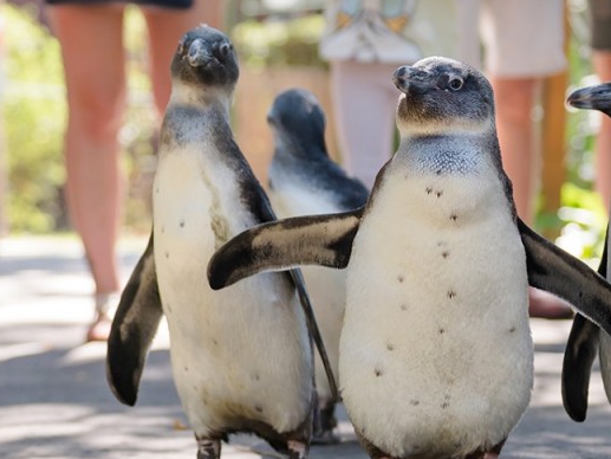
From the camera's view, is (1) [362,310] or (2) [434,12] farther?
(2) [434,12]

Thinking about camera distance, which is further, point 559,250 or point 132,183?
point 132,183

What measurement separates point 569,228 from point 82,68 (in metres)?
3.06

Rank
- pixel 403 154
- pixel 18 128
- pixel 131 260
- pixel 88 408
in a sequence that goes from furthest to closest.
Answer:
1. pixel 18 128
2. pixel 131 260
3. pixel 88 408
4. pixel 403 154

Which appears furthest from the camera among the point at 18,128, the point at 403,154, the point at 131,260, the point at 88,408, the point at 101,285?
the point at 18,128

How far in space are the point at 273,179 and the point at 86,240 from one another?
1.68m

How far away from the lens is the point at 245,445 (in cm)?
389

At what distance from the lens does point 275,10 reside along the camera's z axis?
13258mm

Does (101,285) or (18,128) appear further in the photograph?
(18,128)

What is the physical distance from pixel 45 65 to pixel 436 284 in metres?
13.7

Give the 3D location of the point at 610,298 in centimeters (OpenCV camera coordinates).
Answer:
(52, 12, 285)

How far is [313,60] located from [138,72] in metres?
6.40

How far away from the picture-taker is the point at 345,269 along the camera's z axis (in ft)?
10.8

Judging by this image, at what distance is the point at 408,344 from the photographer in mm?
2840

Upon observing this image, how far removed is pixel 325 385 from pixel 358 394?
622 mm

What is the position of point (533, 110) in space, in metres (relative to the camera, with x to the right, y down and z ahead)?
(0.75, -0.39, 5.52)

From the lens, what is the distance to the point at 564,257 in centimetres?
287

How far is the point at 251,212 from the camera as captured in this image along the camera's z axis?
122 inches

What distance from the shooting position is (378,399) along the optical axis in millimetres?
2864

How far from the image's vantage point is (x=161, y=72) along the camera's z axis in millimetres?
5115

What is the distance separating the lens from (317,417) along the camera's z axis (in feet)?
11.6

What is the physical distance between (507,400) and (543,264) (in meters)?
0.24

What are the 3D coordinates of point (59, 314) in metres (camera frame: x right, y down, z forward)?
(-0.92, 0.31, 6.30)
